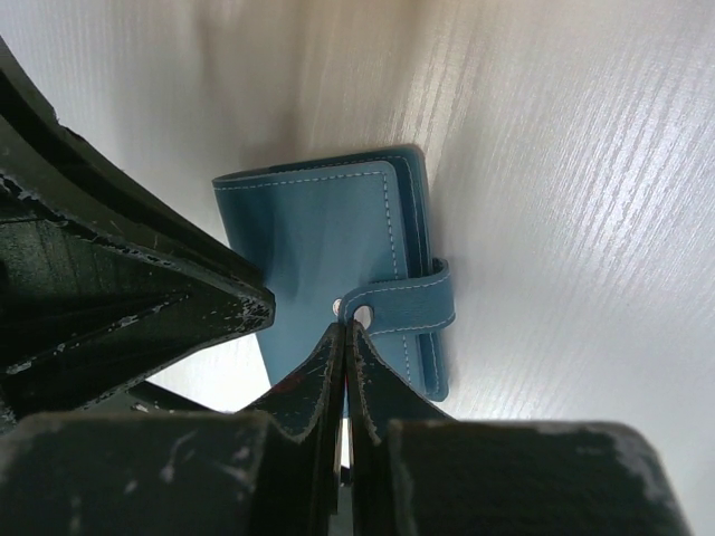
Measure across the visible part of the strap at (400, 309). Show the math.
True span ~ 2.0 cm
Opposite edges: (390, 282), (409, 332)
Apparent span = sqrt((409 - 390)**2 + (332 - 282)**2) = 53 px
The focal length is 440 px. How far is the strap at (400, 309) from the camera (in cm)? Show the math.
Distance = focal length * true span / apparent span = 440 * 2.0 / 53 = 16.6 cm
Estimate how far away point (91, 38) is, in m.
0.174
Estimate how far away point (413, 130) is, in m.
0.149
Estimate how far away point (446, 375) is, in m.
0.180
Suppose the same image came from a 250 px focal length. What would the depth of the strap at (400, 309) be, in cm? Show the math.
Distance = focal length * true span / apparent span = 250 * 2.0 / 53 = 9.4 cm
